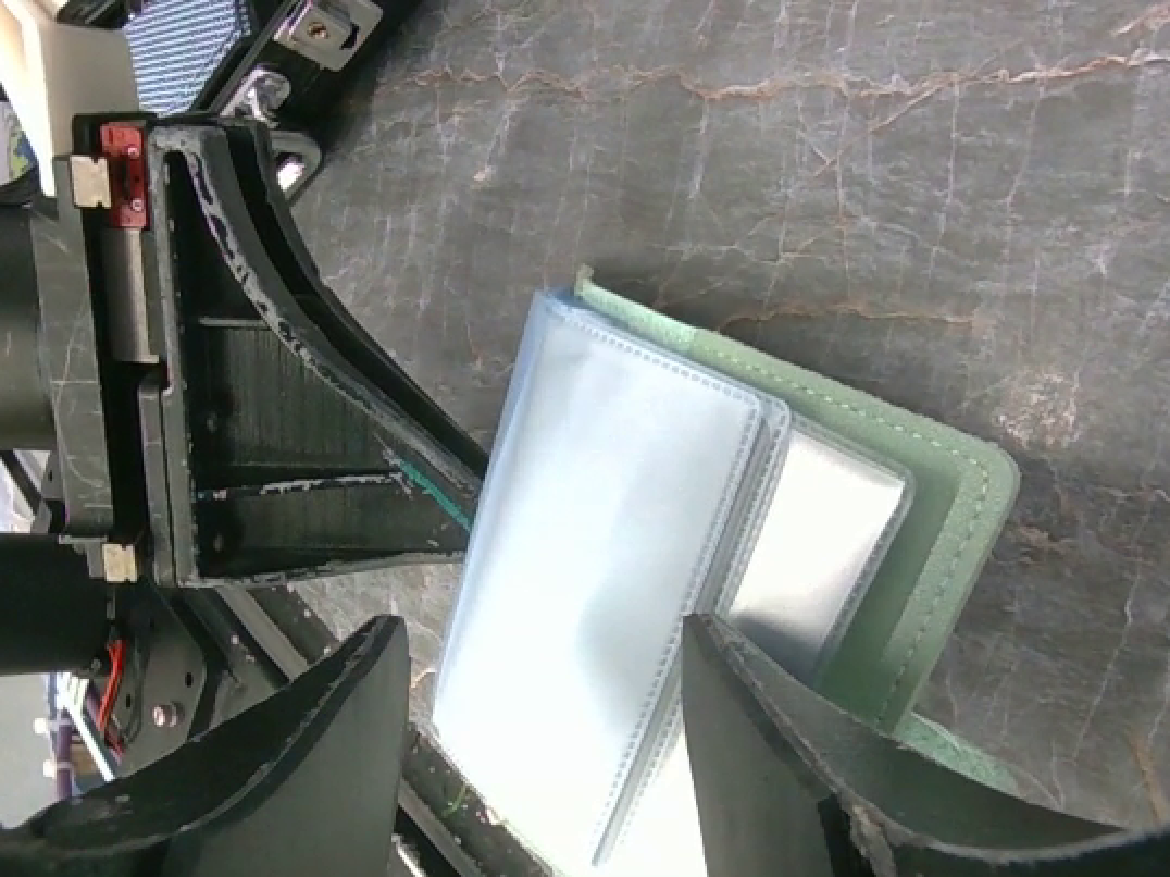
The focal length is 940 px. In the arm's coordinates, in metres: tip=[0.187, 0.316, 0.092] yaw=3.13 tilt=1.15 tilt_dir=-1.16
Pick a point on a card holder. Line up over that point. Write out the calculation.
Card holder: pixel (614, 545)
Spot straight below the gripper: (616, 632)
Offset right in the image: about 0.001 m
Offset up in the image: about 0.015 m
Image right, in the arm's axes = (cos(yaw), sin(yaw)) = (cos(3.13), sin(3.13)) = (-1.000, 0.012)
Image up, in the arm's axes = (-sin(yaw), cos(yaw)) = (-0.012, -1.000)
Move = offset right * image right + offset up * image up = 0.001 * (-1.000, 0.012) + 0.015 * (-0.012, -1.000) = (-0.001, -0.015) m
Target = tip + move = (0.187, 0.316) + (-0.001, -0.015) = (0.186, 0.301) m
Distance to move = sqrt((-0.001)^2 + (-0.015)^2) = 0.015 m
Lined up to begin with (within 0.02 m)? 0.015 < 0.02, so yes
